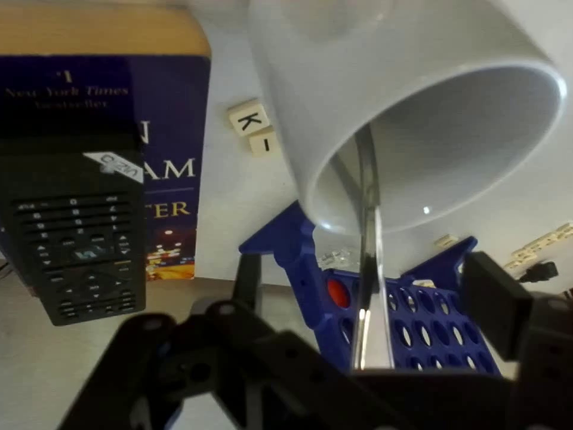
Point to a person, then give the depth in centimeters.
not found
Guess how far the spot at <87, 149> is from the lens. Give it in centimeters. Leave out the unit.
16
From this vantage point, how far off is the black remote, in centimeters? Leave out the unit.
19
